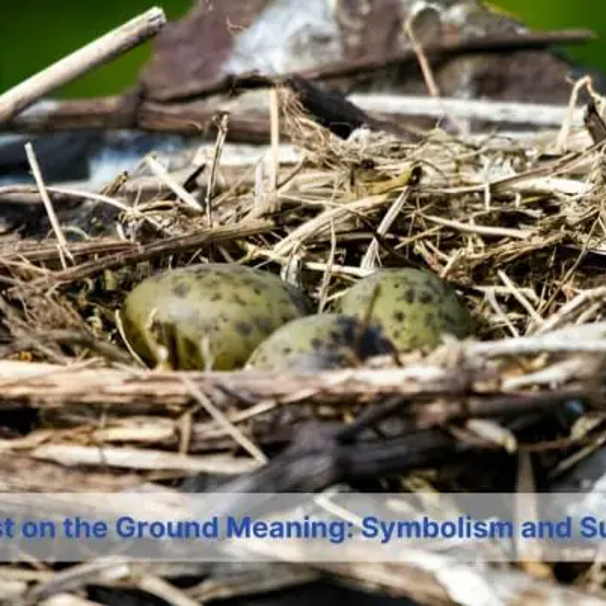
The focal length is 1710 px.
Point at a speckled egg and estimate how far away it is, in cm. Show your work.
Position in the image: (208, 314)
Endpoints: (122, 326), (309, 300)
Apparent span = sqrt((309 - 122)^2 + (326 - 300)^2) = 189 px
Physical span ≈ 5.5 cm
Distance from the camera = focal length * physical span / apparent span = 1710 * 5.5 / 189 = 49.8 cm
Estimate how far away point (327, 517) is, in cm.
43.3
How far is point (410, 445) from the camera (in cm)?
43.4
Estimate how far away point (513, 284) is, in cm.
53.9
